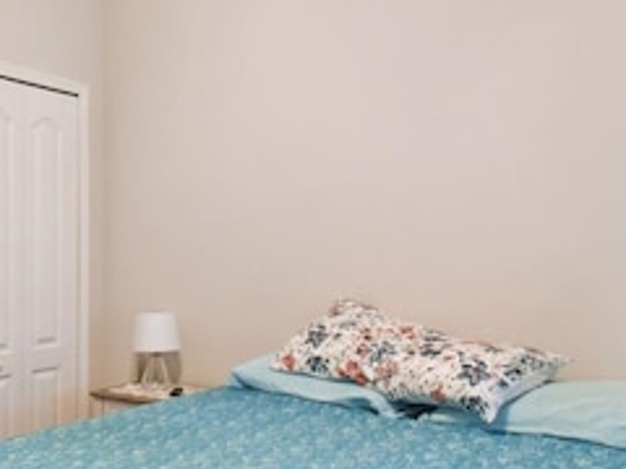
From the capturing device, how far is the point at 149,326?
10.3 feet

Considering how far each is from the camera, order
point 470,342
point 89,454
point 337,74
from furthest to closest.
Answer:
point 337,74, point 470,342, point 89,454

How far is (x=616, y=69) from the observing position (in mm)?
2630

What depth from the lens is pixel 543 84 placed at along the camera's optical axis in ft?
8.94

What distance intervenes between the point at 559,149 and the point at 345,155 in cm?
74

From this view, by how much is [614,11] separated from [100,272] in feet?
7.67

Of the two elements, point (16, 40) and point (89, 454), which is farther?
point (16, 40)

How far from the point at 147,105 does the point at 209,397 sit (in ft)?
5.18

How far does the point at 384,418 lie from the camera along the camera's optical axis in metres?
2.38

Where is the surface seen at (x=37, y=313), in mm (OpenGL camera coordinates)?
(-1243, -357, -3157)

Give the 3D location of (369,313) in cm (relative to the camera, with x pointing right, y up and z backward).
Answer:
(18, -29, -282)

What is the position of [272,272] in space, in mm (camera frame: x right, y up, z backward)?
(-190, -162, -3166)

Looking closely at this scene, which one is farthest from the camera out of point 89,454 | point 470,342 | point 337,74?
point 337,74

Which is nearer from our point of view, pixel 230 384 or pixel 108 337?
pixel 230 384

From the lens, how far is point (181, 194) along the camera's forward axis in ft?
11.1

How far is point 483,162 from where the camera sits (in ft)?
9.18

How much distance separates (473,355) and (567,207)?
610 mm

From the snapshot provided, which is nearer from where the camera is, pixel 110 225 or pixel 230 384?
pixel 230 384

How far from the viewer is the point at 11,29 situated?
10.1 feet

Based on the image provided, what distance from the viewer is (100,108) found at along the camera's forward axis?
11.8 feet

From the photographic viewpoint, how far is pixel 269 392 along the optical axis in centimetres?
267

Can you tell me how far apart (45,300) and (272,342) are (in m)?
1.05

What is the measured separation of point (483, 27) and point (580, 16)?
0.96 feet
